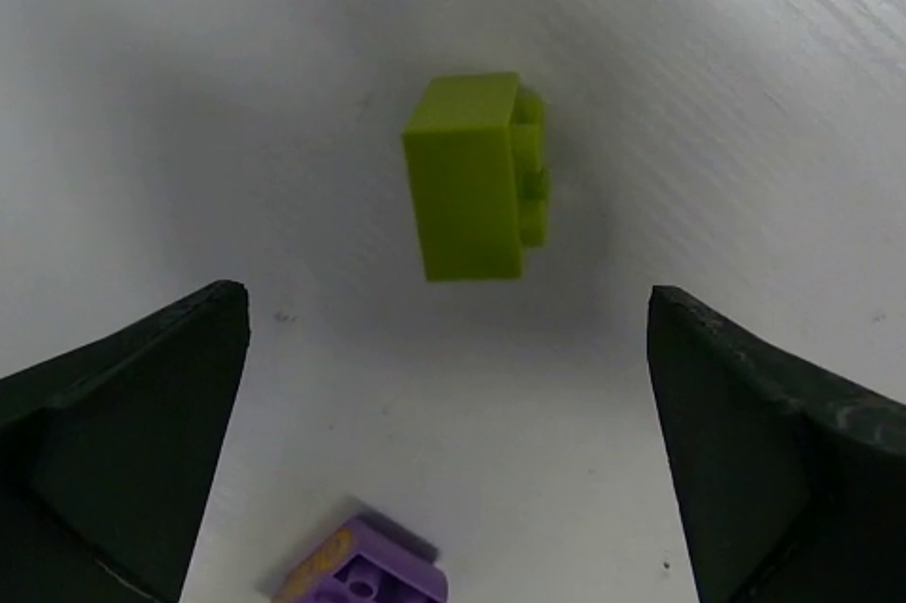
Prompt: If something moved straight from the lens to each object at the same pace, which trip, to the lime green lego near column 473, row 135 or the purple brick near column 364, row 588, would be slower?
Response: the purple brick

Prompt: If you ran a tape measure from the lens to each object, which of the purple brick near column 364, row 588 or the lime green lego near column 473, row 135 would give the smaller reading?
Response: the lime green lego

